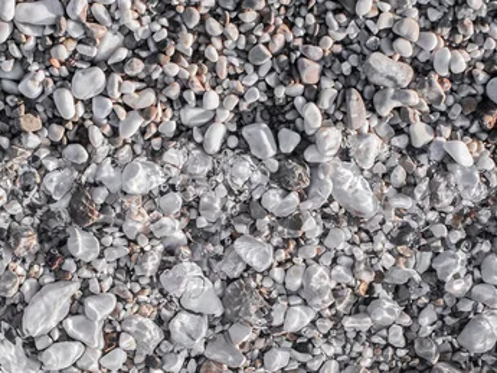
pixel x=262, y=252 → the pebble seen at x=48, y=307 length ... 17.5 centimetres
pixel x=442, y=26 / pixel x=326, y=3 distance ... 9.4 centimetres
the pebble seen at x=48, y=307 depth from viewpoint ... 111.2 centimetres
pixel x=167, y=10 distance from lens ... 110.4 centimetres
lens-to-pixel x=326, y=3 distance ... 111.0 centimetres
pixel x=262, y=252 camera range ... 111.7 centimetres
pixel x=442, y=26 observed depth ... 111.0 centimetres
